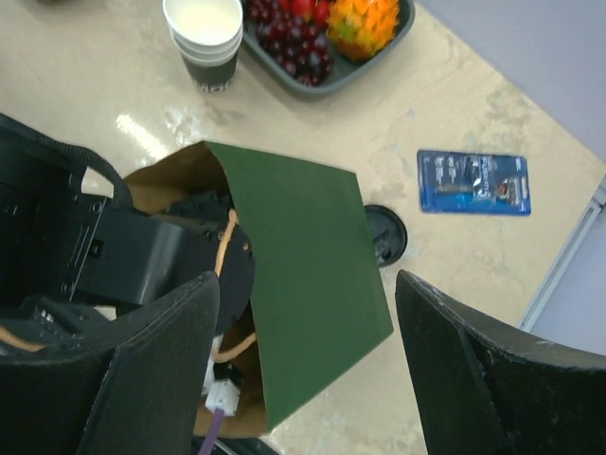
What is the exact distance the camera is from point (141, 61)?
1.786 feet

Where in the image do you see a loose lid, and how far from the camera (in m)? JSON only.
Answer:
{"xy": [383, 234], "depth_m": 0.542}

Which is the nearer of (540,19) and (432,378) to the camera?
(432,378)

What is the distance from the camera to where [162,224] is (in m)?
0.160

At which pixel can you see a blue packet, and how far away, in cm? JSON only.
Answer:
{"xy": [471, 183], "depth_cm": 59.7}

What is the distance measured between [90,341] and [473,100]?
0.687m

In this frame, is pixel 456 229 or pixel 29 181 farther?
pixel 456 229

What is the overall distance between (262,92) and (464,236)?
38.7cm

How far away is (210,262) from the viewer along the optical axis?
6.89 inches

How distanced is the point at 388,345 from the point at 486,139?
0.377m

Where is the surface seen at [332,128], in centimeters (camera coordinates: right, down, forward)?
(3.5, -16.3, 57.9)

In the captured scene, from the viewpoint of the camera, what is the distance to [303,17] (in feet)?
1.720

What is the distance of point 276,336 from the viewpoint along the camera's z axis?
267 mm

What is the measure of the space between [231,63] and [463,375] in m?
0.495

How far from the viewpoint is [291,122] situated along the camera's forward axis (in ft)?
1.867

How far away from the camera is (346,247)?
41.3 centimetres

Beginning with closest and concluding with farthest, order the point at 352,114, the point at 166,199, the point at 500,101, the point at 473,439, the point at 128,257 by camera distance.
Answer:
the point at 473,439
the point at 128,257
the point at 166,199
the point at 352,114
the point at 500,101

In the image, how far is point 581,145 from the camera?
2.146 feet

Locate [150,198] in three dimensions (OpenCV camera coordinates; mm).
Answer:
(-150, -32, 346)
